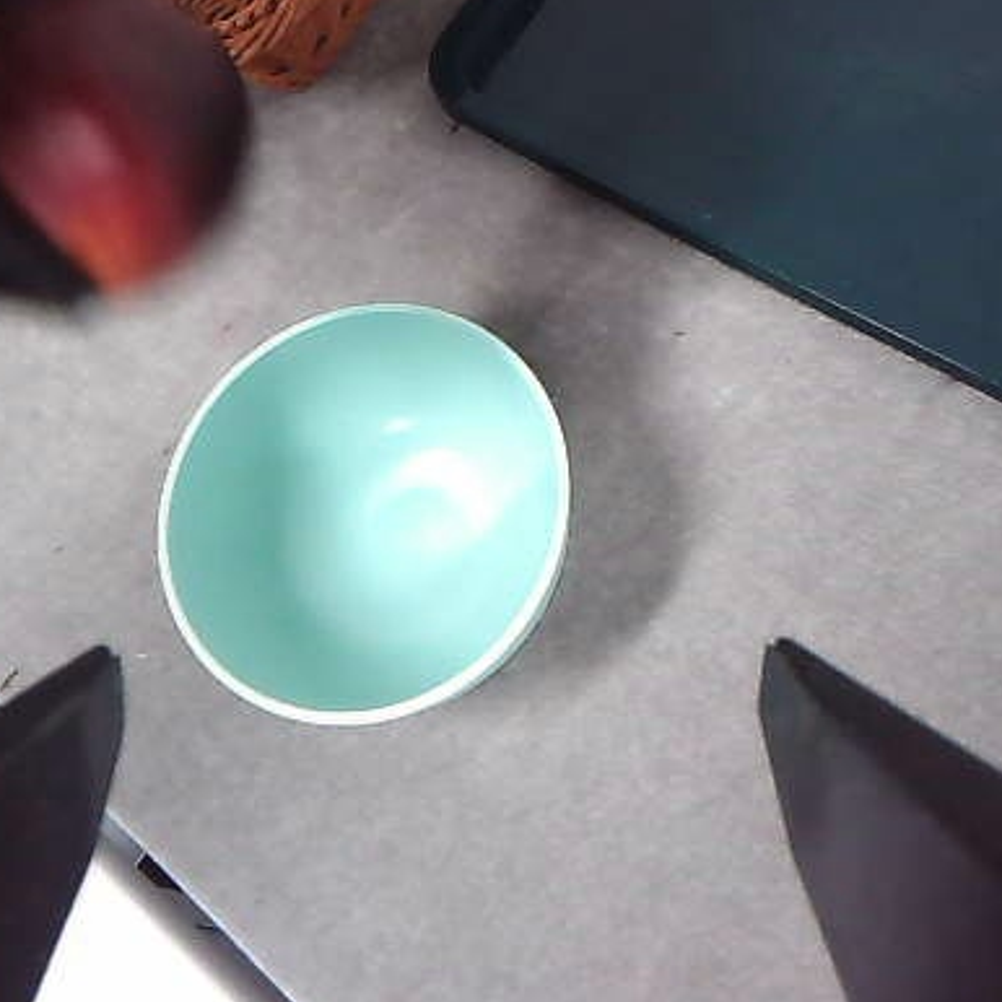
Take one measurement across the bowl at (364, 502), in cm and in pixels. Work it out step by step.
Physical size ~ 11.9 cm
Edge pixels: (363, 307), (363, 722)
Apparent size = 722 - 307 = 415 px
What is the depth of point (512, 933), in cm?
31.9
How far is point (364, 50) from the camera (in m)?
0.452
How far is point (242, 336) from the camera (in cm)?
42.1
